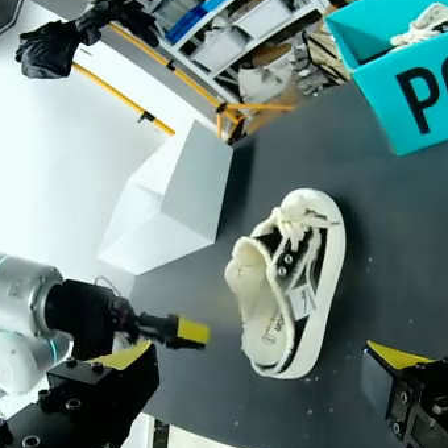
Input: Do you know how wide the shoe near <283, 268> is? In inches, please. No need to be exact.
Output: around 5 inches
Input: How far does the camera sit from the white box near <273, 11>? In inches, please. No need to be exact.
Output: around 57 inches
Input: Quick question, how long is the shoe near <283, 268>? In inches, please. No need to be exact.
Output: around 9 inches
